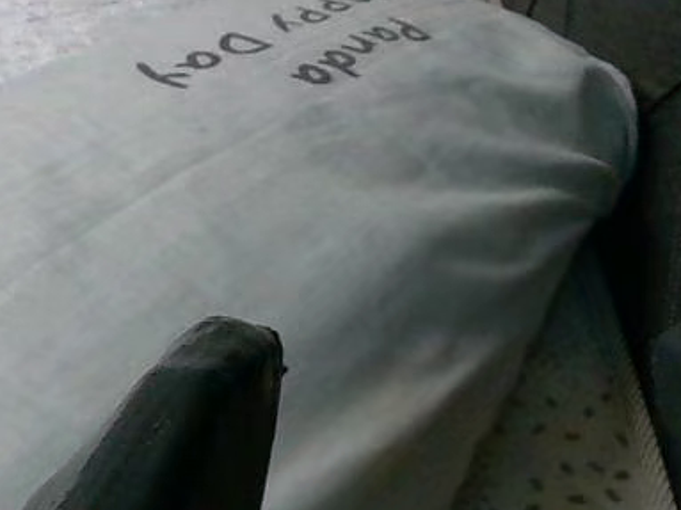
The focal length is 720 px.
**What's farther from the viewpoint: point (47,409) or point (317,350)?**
point (317,350)

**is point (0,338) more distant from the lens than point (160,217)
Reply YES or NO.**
NO

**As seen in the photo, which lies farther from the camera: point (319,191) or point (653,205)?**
point (653,205)

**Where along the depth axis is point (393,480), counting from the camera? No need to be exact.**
20 cm

